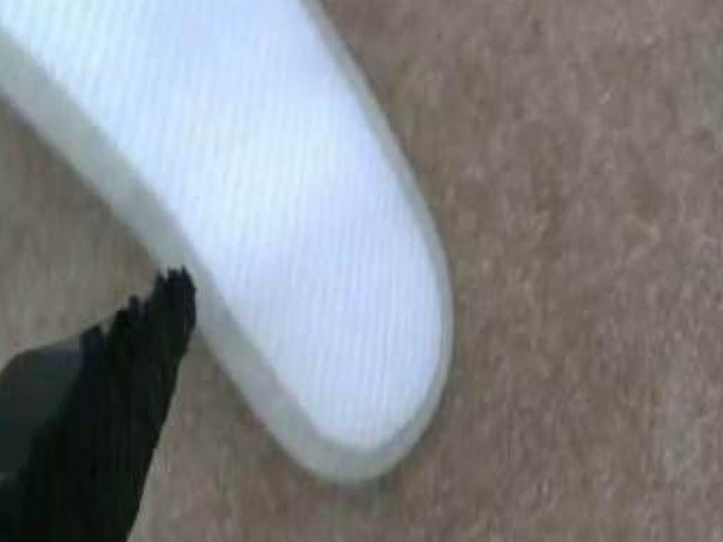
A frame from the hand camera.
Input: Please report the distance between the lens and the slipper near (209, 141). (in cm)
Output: 20.8cm
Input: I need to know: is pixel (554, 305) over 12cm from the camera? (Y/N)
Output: Y
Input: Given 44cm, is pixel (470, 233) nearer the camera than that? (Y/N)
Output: Y
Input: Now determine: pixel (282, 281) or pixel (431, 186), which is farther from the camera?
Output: Pixel (431, 186)
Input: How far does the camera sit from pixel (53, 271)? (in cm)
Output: 23.4cm
